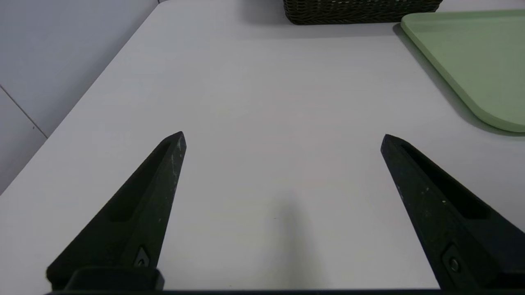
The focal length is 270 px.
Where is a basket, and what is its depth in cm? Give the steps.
Pixel: (307, 11)
Edge pixels: (285, 12), (417, 12)
Span in pixels = 417 - 285 = 132 px
Real span ≈ 20.6 cm
Depth = focal length * real span / span in pixels = 270 * 20.6 / 132 = 42.1 cm
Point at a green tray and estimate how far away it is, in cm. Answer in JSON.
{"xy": [471, 42], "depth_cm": 35.9}
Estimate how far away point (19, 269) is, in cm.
17.4
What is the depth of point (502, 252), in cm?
6.4
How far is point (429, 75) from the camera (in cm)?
31.1
